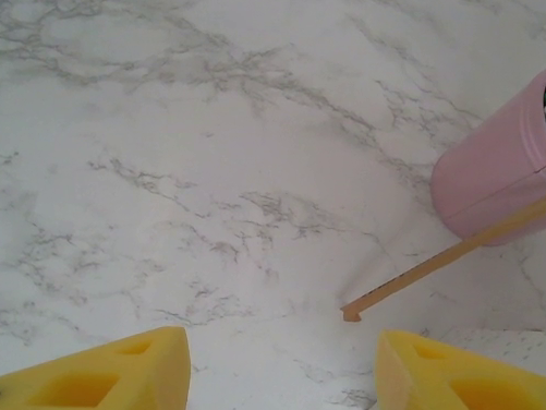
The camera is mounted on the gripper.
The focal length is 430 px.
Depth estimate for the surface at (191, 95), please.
The camera is 41.5 centimetres from the surface at (191, 95).

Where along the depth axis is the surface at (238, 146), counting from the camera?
Approximately 40.4 centimetres.

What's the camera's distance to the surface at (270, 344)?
The depth is 35.6 centimetres.

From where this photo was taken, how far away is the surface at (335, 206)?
I'd estimate 39.5 centimetres.

